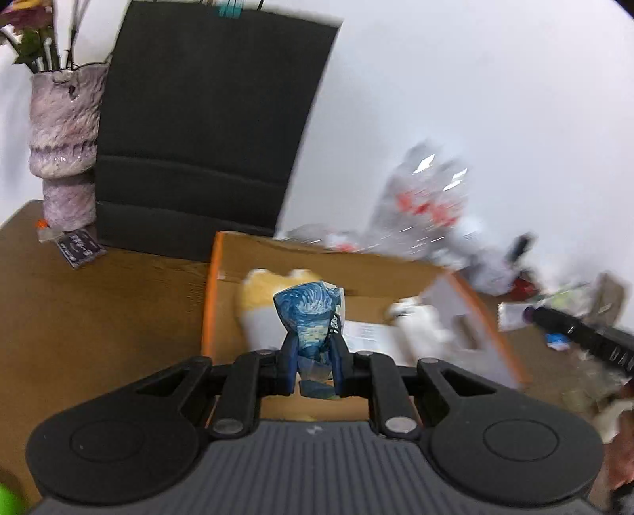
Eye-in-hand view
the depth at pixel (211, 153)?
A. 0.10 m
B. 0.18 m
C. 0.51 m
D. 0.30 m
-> D. 0.30 m
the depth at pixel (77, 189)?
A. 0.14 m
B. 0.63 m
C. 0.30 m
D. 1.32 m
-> C. 0.30 m
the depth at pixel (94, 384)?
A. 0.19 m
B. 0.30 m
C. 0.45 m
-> A. 0.19 m
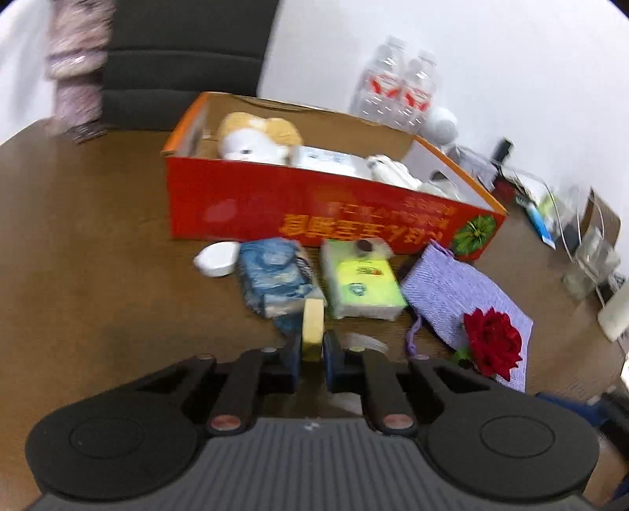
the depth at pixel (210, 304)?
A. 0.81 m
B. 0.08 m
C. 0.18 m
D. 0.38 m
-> C. 0.18 m
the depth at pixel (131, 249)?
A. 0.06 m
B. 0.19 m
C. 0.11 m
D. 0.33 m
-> B. 0.19 m
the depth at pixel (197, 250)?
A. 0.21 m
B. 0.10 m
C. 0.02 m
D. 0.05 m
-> A. 0.21 m
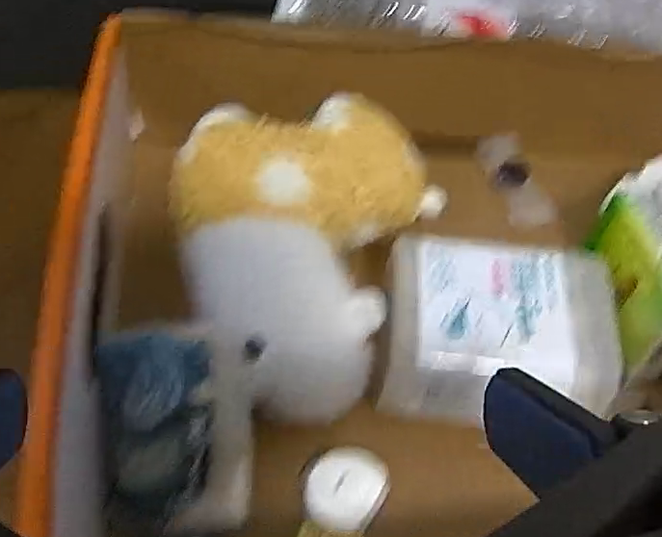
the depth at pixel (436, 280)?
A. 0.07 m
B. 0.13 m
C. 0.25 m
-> C. 0.25 m
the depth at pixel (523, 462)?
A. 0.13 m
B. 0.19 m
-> A. 0.13 m
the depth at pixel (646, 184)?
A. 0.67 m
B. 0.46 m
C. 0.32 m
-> C. 0.32 m
